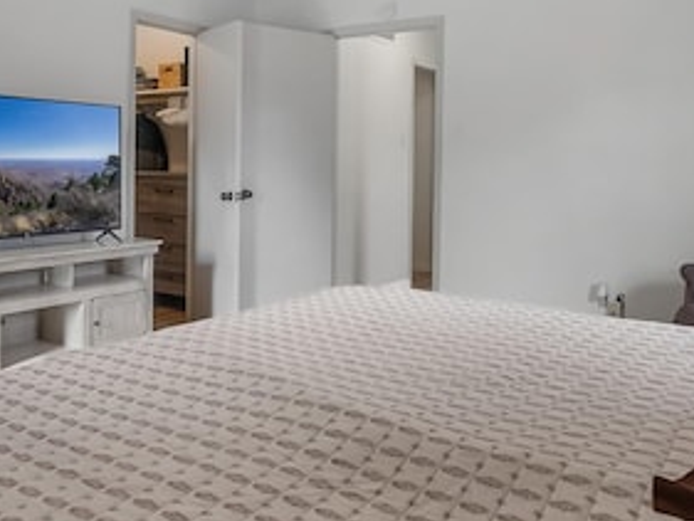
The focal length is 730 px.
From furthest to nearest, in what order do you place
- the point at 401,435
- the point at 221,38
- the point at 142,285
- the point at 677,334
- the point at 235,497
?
1. the point at 221,38
2. the point at 142,285
3. the point at 677,334
4. the point at 401,435
5. the point at 235,497

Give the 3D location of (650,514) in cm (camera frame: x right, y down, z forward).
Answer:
(42, 35, 111)

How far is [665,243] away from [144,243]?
2.86 metres

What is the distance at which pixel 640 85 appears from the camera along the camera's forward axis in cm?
406

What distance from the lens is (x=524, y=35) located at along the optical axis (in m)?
4.35

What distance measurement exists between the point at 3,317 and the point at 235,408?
2491mm

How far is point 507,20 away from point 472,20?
222mm

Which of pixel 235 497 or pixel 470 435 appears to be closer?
pixel 235 497

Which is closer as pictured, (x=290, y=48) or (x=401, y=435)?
(x=401, y=435)

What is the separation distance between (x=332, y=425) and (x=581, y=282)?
3277mm

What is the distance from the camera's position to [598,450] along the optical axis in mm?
1335

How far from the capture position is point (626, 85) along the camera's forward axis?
13.5 feet

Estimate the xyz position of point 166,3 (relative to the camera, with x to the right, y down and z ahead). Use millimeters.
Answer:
(-1164, -1657, 4457)

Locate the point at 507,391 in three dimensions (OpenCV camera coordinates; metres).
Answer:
(0.34, 0.27, 1.65)

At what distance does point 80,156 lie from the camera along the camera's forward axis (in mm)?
3819

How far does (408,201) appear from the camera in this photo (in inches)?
255

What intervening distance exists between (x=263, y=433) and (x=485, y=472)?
392mm

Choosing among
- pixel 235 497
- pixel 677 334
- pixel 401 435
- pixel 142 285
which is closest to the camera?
pixel 235 497

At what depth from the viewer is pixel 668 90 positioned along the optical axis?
3.99 m

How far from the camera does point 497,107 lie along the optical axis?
450 cm

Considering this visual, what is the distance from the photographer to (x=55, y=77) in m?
3.85

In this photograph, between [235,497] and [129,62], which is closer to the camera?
[235,497]

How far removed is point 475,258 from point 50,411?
11.7 feet
